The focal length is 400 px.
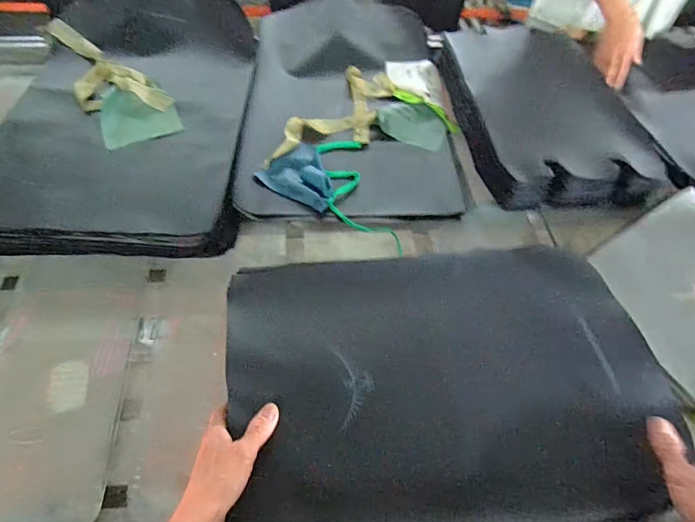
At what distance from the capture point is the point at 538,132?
756 mm

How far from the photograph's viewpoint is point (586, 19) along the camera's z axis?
98.1cm

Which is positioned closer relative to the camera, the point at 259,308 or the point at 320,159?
the point at 259,308

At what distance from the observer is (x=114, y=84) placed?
2.427 feet

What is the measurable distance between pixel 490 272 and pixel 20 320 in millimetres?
669

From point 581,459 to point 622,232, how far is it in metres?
0.415

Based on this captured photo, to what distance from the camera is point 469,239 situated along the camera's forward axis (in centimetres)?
69.8

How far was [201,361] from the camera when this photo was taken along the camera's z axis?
1.871 feet

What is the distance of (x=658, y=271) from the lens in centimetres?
65.5

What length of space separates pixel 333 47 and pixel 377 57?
105 millimetres

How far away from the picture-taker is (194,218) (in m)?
0.625

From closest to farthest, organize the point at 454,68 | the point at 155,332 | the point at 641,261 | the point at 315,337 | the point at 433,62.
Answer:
the point at 315,337 < the point at 155,332 < the point at 641,261 < the point at 454,68 < the point at 433,62

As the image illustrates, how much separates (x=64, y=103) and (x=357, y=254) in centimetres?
58.2

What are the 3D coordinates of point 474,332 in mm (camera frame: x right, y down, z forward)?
(164, 92, 527)

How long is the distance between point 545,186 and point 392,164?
10.68 inches

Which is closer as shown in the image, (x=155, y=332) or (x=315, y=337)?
(x=315, y=337)

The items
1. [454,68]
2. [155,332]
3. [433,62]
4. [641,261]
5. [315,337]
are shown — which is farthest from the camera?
[433,62]

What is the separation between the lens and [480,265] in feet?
1.802

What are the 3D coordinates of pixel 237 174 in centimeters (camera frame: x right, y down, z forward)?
(-19.3, -15.1, 70.0)

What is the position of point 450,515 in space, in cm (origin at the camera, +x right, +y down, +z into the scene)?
(11.6, 28.9, 46.3)

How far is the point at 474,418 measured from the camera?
1.643 ft

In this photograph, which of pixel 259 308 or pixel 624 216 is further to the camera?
pixel 624 216

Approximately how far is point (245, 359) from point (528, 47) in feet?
2.985
